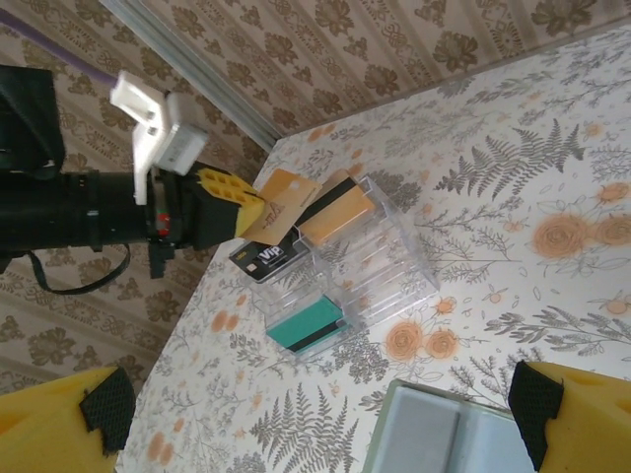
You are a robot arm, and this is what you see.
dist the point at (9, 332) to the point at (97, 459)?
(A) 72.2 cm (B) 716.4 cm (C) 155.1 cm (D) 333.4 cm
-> A
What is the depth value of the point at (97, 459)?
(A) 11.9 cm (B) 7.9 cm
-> B
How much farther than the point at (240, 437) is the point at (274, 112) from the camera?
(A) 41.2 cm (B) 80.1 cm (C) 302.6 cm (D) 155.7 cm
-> A
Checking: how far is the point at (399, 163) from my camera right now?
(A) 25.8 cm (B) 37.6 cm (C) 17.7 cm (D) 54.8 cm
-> D
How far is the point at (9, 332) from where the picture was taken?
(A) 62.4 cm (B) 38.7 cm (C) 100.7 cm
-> A
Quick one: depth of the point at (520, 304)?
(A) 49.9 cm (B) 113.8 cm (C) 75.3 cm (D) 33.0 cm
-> D
